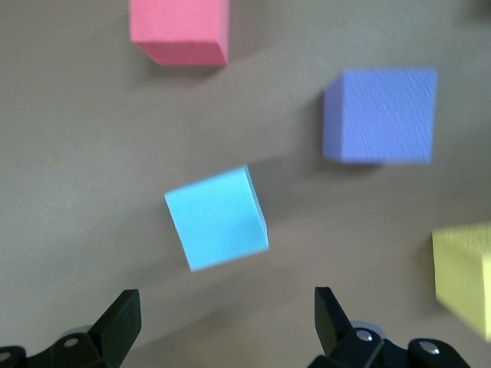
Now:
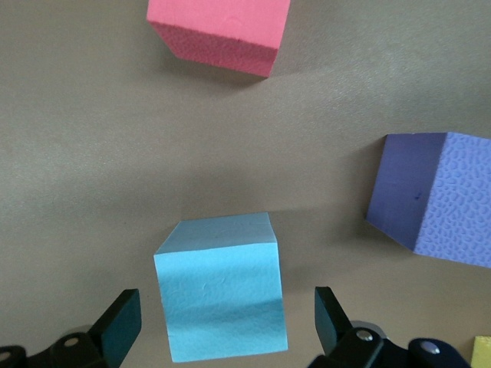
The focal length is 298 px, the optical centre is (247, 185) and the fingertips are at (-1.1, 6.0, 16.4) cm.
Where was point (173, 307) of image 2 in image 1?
[183, 229]
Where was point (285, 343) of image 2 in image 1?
[266, 244]
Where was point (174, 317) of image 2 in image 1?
[186, 237]
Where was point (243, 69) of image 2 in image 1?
[206, 63]
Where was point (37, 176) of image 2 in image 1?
[78, 171]
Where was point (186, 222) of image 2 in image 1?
[188, 182]
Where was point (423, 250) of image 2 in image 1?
[347, 154]
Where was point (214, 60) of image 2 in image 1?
[184, 61]
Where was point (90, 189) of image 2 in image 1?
[116, 173]
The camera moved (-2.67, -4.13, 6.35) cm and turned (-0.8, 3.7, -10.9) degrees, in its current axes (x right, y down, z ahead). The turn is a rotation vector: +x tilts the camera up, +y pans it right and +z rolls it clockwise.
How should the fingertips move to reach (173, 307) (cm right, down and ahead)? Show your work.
Same point in image 1: (183, 229)
Lens distortion: small
Without the rotation = (183, 229) rotated by (0.8, -3.7, 10.9) degrees = (156, 211)
Parallax in y = 211 − 307 = -96 px
Pixels from centre = 211 − 185 = 26 px
Depth = (focal length × move down − pixels from centre × move ahead) ÷ parallax = (298 × (-4.13) − 26 × 6.35) ÷ (-96) = (-1230.74 − 165.1) ÷ (-96) = -1395.84 ÷ (-96) = 14.5 cm
Right of the camera = (x − centre x) × depth ÷ focal length = (173 − 247) × 14.5 ÷ 298 = -3.6 cm
Down from the camera = (y − centre y) × depth ÷ focal length = (307 − 185) × 14.5 ÷ 298 = 5.9 cm
Offset = (right, down, depth) − fingertips = (-3.6, 5.9, 14.5) − (-1.1, 6.0, 16.4) = (-2.5, -0.1, -1.9) cm
Would closing now pinch that exact spot? maybe
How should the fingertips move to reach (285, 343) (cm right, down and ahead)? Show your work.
Same point in image 1: (266, 244)
Lens distortion: small
Without the rotation = (266, 244) rotated by (0.8, -3.7, 10.9) degrees = (236, 240)
Parallax in y = 240 − 343 = -103 px
Pixels from centre = 240 − 185 = 55 px
Depth = (focal length × move down − pixels from centre × move ahead) ÷ parallax = (298 × (-4.13) − 55 × 6.35) ÷ (-103) = (-1230.74 − 349.25) ÷ (-103) = -1579.99 ÷ (-103) = 15.3 cm
Right of the camera = (x − centre x) × depth ÷ focal length = (285 − 247) × 15.3 ÷ 298 = 2.0 cm
Down from the camera = (y − centre y) × depth ÷ focal length = (343 − 185) × 15.3 ÷ 298 = 8.1 cm
Offset = (right, down, depth) − fingertips = (2.0, 8.1, 15.3) − (-1.1, 6.0, 16.4) = (3.1, 2.1, -1.1) cm
Would closing now pinch that exact spot? no
